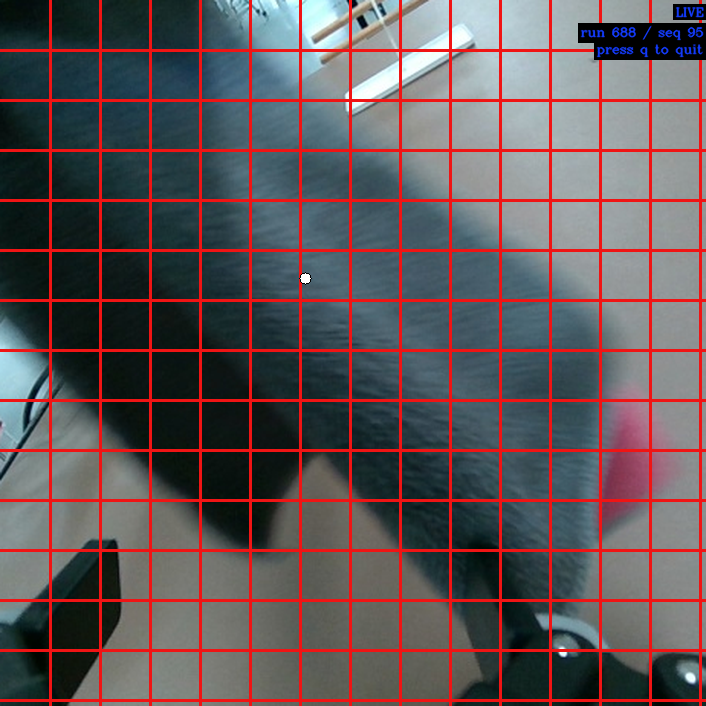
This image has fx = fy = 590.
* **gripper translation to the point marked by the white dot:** Right: 3 mm / up: 77 mm / back: 9 mm.
